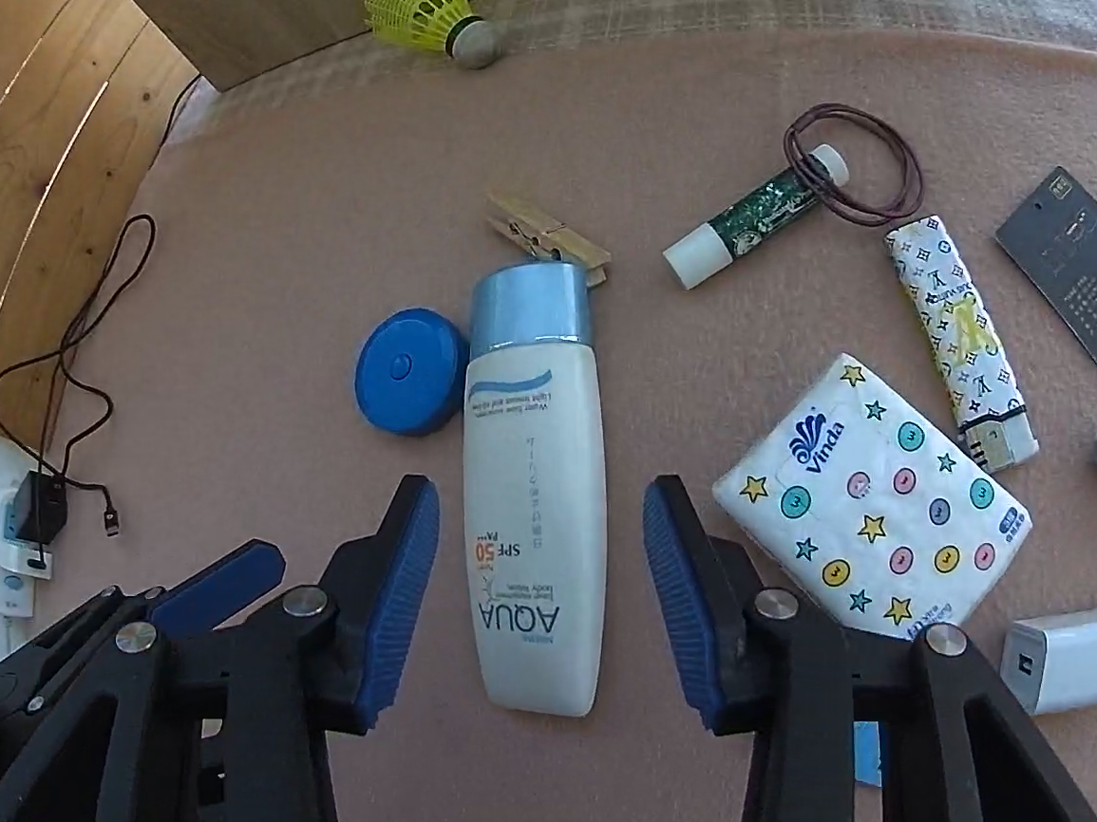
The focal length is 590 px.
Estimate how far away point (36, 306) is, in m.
0.384
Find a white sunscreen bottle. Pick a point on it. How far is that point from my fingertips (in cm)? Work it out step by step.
Where the fingertips would meet: at (543, 501), depth ≈ 12.9 cm
White sunscreen bottle: at (533, 496), depth ≈ 16.5 cm
Ahead = object depth − fingertip depth = 16.5 − 12.9 = 3.6 cm
Right of the fingertips ≈ -0.3 cm
Down from the fingertips ≈ 0.9 cm
Straight-line distance = √(ahead² + right² + down²) = √(3.6² + (-0.3)² + 0.9²) = 3.7 cm
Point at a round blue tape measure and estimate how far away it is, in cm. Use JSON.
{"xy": [409, 368], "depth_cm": 21.8}
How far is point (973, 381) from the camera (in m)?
0.134
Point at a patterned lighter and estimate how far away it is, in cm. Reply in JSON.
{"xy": [959, 335], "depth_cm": 14.0}
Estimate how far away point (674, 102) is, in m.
0.223
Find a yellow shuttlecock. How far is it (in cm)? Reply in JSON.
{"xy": [432, 9], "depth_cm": 27.2}
